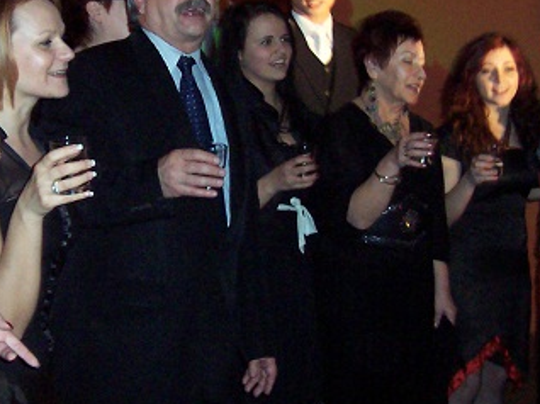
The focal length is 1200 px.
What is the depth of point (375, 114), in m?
3.340
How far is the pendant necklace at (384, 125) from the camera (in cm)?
340.0
